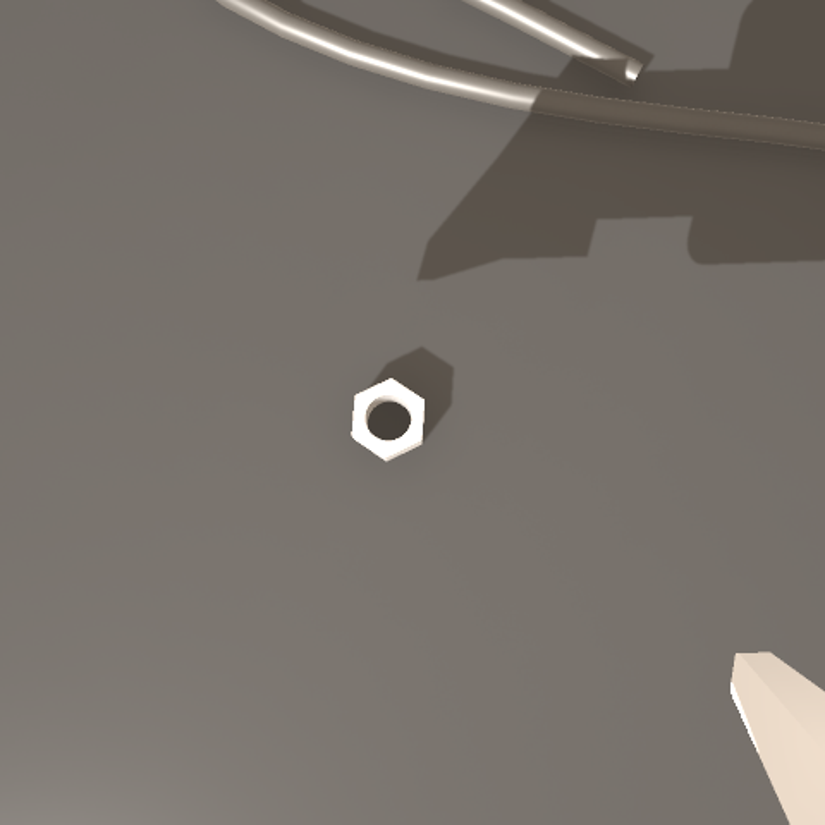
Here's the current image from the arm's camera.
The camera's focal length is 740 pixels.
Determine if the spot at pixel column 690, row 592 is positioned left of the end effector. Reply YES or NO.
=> NO.
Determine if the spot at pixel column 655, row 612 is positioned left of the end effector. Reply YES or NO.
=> NO.
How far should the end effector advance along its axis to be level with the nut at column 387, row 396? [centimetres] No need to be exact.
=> 8
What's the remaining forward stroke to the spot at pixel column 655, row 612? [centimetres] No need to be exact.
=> 6
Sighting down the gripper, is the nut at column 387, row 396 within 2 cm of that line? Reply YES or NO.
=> YES.
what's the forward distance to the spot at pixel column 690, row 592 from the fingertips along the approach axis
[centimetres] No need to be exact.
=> 7
